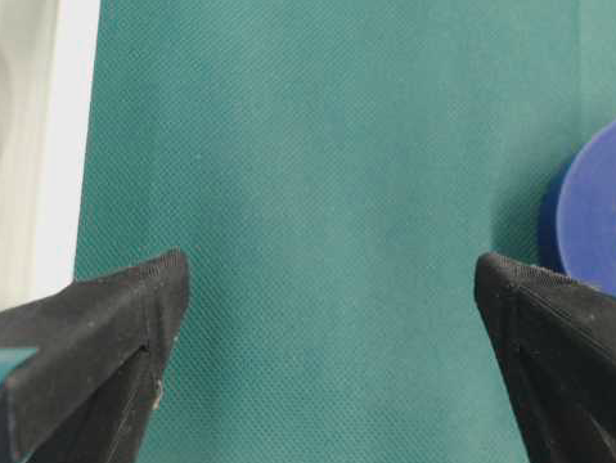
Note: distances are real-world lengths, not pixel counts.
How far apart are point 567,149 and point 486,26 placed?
47 millimetres

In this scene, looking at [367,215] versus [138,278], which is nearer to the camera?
[138,278]

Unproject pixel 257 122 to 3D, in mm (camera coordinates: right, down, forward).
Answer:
(-15, -33, 248)

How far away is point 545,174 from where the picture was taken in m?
0.250

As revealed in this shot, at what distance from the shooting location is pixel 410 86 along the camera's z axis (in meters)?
0.254

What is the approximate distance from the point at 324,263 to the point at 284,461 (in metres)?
0.057

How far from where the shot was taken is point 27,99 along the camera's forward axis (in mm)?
243

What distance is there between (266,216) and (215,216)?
0.049ft

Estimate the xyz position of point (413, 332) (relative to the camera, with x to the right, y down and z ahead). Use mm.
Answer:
(30, 29, 236)

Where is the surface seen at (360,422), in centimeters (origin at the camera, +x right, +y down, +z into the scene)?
(1.5, 5.4, 23.0)

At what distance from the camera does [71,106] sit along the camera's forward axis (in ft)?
0.668

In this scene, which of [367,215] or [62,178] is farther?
[367,215]

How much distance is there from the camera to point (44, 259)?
195 mm

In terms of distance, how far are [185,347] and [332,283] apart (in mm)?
46

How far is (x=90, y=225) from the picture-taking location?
23.7cm

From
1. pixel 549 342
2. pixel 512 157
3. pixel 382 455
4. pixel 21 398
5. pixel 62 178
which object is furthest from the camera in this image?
pixel 512 157

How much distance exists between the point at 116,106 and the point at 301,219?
65 mm

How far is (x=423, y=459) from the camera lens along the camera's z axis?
0.750ft

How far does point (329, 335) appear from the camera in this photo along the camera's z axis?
235mm

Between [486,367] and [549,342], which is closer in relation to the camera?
[549,342]

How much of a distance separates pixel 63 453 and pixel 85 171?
0.126 metres

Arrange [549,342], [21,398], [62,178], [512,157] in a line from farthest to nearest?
1. [512,157]
2. [62,178]
3. [549,342]
4. [21,398]

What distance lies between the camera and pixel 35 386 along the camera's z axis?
0.098m
